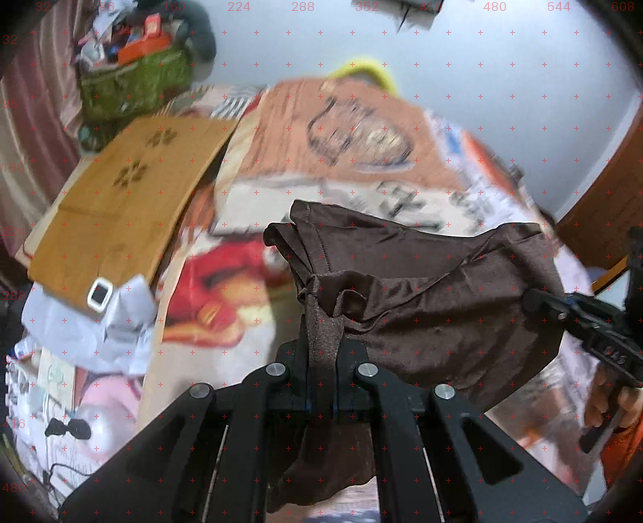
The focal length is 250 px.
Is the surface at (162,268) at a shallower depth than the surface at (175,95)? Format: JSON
{"estimate": true}
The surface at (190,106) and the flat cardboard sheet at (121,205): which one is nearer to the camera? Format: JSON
{"estimate": "flat cardboard sheet at (121,205)"}
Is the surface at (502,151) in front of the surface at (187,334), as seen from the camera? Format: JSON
{"estimate": false}
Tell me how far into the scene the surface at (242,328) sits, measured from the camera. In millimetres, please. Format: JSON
{"estimate_mm": 191}
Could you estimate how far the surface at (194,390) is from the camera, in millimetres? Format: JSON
{"estimate_mm": 60}
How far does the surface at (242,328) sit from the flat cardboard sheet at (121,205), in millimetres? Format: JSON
{"estimate_mm": 349}
